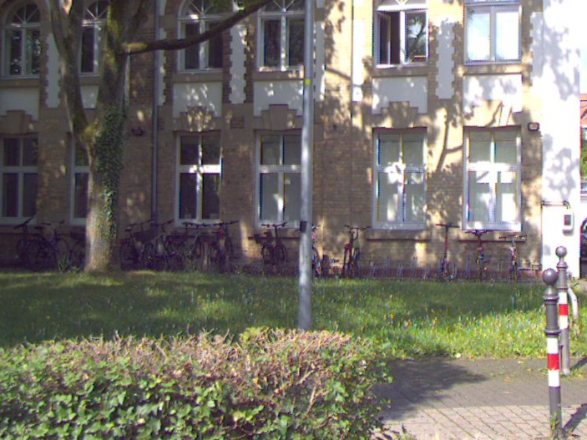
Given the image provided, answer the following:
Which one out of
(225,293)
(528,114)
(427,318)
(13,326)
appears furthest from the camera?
(528,114)

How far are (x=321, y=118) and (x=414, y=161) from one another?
96.1 inches

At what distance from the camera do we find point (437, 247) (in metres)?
18.9

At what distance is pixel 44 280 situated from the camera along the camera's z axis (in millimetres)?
12287

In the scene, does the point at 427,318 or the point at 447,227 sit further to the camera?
the point at 447,227

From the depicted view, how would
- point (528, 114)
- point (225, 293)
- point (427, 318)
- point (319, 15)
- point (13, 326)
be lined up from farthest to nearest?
point (319, 15) → point (528, 114) → point (225, 293) → point (427, 318) → point (13, 326)

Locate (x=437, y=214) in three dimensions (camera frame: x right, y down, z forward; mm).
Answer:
(3366, -131, 18917)

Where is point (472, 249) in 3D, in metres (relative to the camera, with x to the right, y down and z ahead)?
(4.13, 0.65, 18.75)

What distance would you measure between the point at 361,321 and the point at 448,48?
11857mm

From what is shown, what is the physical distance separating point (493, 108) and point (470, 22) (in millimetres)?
2004

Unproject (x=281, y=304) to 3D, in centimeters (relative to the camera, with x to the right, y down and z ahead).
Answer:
(-12, 93, 952)

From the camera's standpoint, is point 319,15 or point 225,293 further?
point 319,15

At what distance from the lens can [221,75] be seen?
20.4m

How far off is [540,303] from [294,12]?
11931mm

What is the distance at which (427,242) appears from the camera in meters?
19.0

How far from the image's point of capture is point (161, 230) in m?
18.6

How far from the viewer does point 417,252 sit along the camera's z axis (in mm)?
19052

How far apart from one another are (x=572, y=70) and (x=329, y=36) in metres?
5.70

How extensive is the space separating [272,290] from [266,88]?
10.5 meters

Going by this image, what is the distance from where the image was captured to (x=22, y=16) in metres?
22.4

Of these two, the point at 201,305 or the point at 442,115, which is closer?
the point at 201,305

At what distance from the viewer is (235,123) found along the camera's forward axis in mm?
20325

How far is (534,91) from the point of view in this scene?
1830 centimetres
